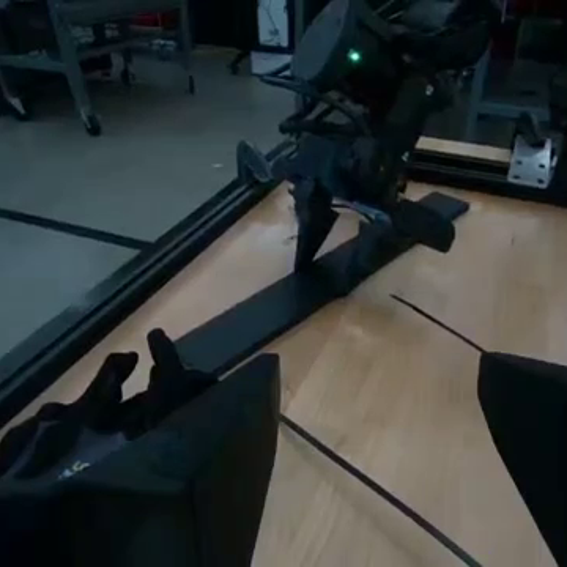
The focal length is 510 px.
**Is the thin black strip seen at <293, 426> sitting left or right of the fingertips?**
left

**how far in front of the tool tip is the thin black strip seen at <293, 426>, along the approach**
193 mm

